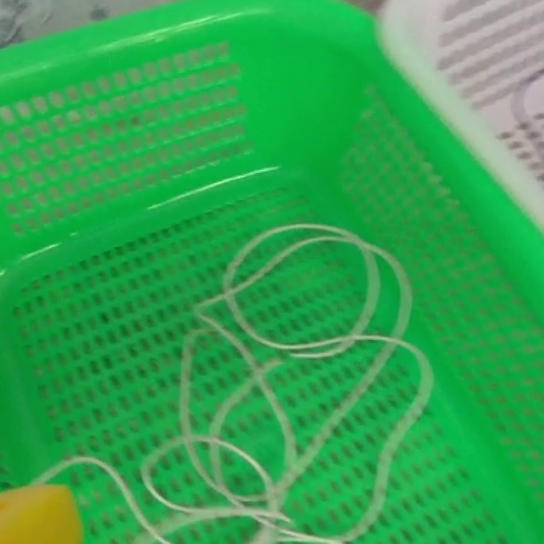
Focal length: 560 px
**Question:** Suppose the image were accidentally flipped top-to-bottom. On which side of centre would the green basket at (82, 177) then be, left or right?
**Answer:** left

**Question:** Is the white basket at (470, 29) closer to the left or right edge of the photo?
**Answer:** right

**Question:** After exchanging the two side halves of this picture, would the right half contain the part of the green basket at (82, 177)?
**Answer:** yes

